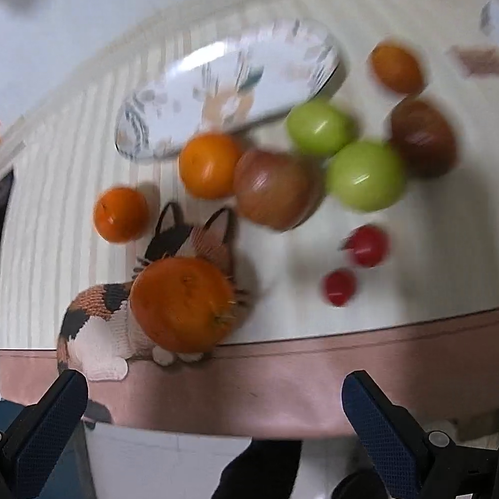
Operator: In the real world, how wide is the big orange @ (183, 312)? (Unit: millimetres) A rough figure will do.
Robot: 88 mm
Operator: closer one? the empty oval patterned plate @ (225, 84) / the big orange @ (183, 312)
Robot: The big orange
